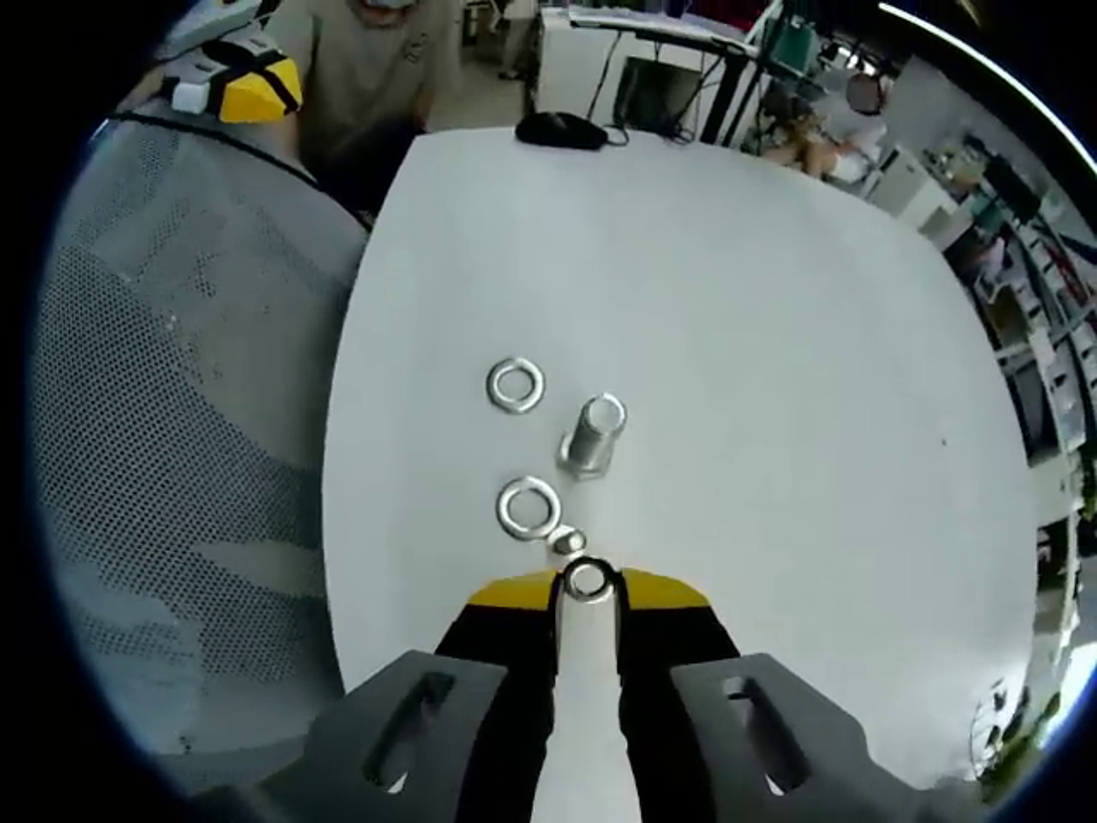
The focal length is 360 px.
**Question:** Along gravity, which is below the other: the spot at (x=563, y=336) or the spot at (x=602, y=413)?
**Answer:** spot at (x=563, y=336)

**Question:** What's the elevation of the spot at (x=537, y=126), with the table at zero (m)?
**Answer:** 0.024

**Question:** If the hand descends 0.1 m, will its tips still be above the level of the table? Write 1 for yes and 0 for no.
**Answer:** 0

